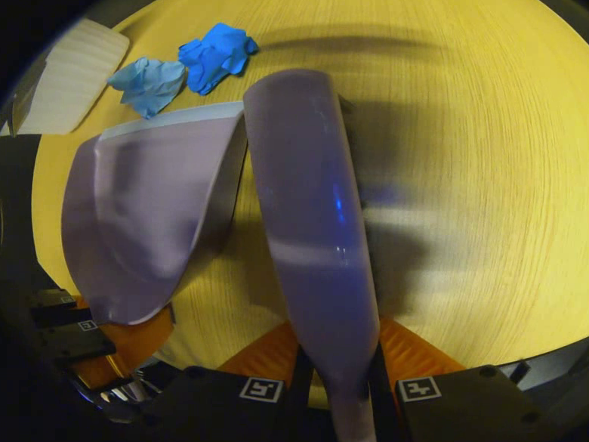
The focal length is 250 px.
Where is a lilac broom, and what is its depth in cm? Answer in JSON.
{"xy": [314, 209], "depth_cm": 7.9}
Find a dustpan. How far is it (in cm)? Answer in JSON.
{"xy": [144, 202], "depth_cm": 15.0}
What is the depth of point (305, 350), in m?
0.10
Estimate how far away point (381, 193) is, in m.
0.12
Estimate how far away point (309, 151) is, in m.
0.08
